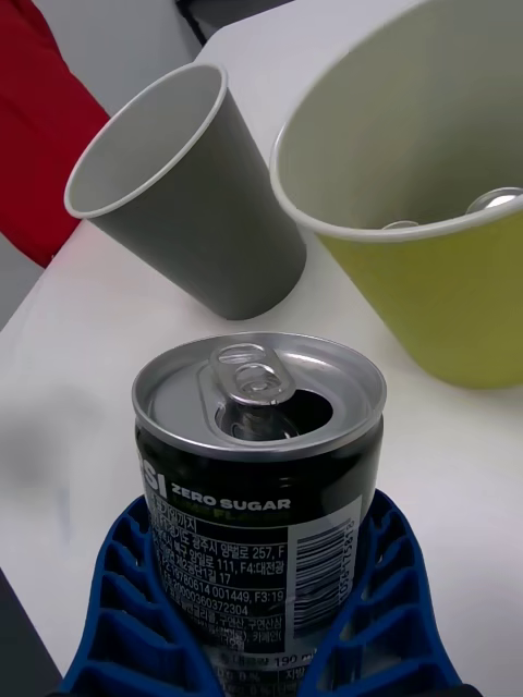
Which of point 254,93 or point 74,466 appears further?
point 254,93

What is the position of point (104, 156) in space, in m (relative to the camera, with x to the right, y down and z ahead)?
(-0.177, -0.227, 0.493)

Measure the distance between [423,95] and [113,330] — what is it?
559 mm

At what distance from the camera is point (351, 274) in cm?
27.3

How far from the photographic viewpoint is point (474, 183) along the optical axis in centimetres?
37.1

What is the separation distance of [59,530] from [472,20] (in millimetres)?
644

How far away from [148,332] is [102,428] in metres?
0.158

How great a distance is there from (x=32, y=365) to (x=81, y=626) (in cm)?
49.6

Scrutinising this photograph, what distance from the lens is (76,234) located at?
101.4 centimetres

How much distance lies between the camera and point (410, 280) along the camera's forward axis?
236mm

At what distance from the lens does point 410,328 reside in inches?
12.10

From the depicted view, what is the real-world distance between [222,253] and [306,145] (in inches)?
6.90

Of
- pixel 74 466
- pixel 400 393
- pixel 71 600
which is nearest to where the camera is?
pixel 400 393

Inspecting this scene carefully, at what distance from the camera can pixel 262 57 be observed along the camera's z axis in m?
0.909

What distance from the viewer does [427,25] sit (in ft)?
0.939

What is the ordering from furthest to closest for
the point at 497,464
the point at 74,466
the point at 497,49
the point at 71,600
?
1. the point at 74,466
2. the point at 71,600
3. the point at 497,464
4. the point at 497,49

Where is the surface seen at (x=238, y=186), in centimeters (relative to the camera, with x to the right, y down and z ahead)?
(-1.8, -16.1, 41.6)

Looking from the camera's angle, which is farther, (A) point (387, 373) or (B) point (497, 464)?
(A) point (387, 373)

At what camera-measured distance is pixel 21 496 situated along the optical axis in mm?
608

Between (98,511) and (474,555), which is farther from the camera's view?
(98,511)

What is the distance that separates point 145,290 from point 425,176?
49.3 cm

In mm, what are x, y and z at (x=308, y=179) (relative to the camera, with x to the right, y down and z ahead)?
(37, -122, 301)

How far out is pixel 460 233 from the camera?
18.9cm
